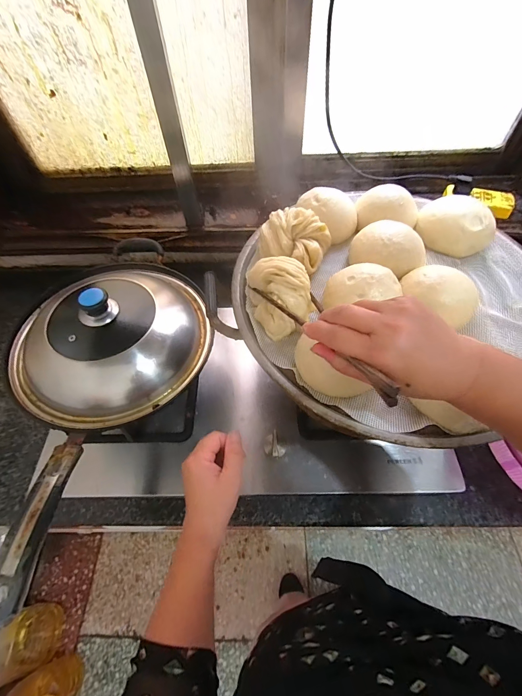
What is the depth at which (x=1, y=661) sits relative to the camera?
2.498ft

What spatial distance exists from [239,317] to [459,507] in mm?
466

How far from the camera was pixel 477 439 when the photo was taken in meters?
0.29

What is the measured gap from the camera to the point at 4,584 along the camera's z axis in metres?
0.29

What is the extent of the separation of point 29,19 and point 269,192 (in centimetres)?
47.4

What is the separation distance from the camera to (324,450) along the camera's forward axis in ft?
2.42

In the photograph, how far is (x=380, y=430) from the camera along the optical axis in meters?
0.30

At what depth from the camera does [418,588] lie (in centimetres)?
105.2

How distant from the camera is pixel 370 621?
0.925 ft

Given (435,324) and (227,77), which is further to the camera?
(227,77)

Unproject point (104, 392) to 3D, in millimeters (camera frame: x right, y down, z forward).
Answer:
(-245, 69, 486)

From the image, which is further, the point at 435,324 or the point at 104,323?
the point at 104,323

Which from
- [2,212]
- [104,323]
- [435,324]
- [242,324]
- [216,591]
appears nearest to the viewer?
[435,324]

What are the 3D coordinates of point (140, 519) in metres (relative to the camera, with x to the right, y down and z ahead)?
(-0.192, 0.275, 0.497)

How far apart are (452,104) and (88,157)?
0.84 m

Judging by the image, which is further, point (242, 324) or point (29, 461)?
point (29, 461)

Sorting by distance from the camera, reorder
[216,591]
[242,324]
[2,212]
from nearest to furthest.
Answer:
[242,324] → [2,212] → [216,591]

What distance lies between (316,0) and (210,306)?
0.43m

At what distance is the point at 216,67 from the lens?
0.55m

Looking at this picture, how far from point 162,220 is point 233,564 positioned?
1.13m

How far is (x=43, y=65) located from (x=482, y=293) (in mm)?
804

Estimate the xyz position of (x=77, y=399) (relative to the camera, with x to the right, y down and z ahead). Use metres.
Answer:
(-0.276, 0.077, 0.467)

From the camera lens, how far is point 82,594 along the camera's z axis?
1051mm
